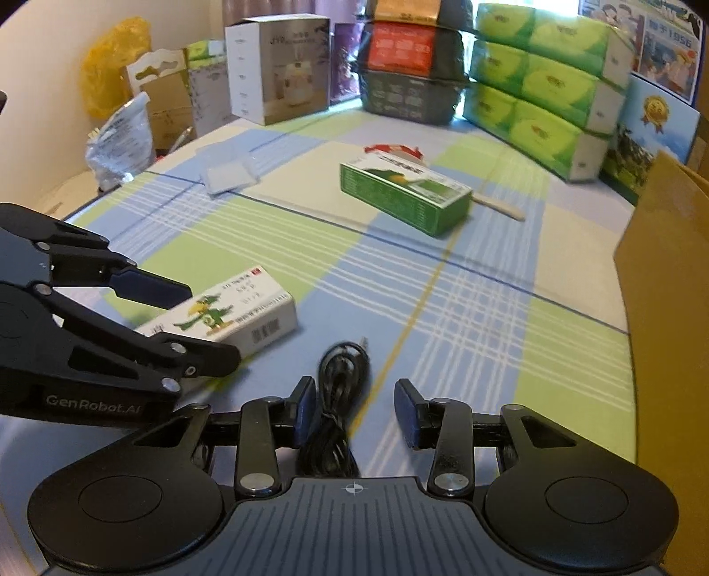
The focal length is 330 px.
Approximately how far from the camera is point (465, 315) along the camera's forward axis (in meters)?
0.211

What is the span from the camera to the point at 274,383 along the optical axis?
0.173 meters

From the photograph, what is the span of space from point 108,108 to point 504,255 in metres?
1.562

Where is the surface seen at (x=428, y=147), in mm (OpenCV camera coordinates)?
(102, -216, 410)

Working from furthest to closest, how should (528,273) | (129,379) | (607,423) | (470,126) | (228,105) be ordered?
(228,105)
(470,126)
(528,273)
(607,423)
(129,379)

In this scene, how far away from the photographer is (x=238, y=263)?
242 mm

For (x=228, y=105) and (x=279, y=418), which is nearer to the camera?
(x=279, y=418)

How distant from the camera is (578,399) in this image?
16.5 centimetres

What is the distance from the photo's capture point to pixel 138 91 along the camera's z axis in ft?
2.947

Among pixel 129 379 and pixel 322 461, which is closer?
pixel 129 379

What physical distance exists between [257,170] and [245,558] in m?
0.379

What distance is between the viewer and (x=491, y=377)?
179 millimetres

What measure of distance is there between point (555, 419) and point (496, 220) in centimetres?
19.9

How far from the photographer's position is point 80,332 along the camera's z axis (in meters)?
0.083

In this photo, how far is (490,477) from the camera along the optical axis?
0.131 metres

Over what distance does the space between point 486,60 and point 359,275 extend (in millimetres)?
479

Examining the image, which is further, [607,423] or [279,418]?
[607,423]

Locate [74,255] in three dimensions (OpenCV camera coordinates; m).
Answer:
(-0.135, -0.025, 0.118)

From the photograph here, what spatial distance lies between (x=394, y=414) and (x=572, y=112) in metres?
0.439

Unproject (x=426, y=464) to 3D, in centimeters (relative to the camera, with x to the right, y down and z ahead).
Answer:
(3.5, 7.5, 14.5)

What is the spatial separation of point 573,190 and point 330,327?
0.391 metres

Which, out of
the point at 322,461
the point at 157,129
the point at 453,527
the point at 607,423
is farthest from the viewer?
the point at 157,129

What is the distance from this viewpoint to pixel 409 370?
182mm
